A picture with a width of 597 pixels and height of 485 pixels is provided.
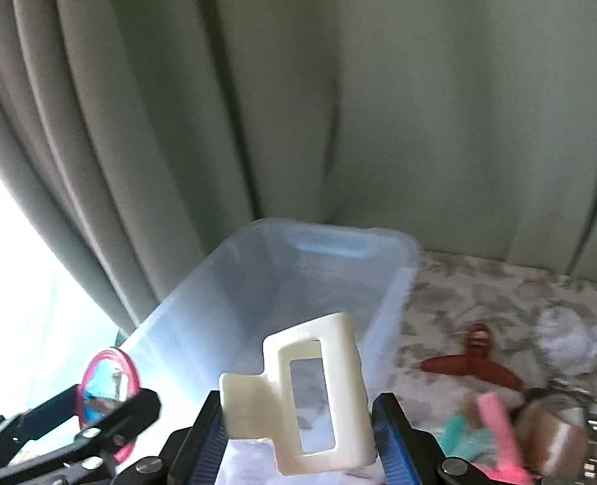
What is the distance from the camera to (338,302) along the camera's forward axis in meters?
0.42

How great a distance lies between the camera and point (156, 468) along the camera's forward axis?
0.07 m

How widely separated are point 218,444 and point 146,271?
0.952 ft

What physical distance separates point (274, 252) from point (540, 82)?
14.86 inches

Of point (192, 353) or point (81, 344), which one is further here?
point (81, 344)

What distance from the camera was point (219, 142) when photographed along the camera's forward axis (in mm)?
428

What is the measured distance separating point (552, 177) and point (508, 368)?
9.51 inches

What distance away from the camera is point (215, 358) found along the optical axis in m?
0.40

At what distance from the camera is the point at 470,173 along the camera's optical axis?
41.6cm

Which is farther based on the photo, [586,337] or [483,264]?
[483,264]

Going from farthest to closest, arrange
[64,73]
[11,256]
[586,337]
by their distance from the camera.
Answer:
[11,256] > [586,337] > [64,73]

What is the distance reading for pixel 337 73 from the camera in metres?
0.41

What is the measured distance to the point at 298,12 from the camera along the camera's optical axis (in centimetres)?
36.8

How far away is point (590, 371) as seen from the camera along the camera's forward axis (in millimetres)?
289

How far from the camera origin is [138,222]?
0.32 meters

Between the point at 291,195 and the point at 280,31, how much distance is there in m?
0.25

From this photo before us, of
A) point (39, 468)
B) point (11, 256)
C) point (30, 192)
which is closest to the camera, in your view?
point (39, 468)

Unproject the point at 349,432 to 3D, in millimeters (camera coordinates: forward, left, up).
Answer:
(97, -16, -59)

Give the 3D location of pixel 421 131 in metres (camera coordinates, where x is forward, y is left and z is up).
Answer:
(0.410, -0.153, 0.145)

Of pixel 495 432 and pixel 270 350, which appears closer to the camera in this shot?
pixel 270 350

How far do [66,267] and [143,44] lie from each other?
0.921ft

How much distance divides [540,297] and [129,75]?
0.56 meters

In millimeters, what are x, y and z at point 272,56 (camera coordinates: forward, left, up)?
(408, 32, 245)
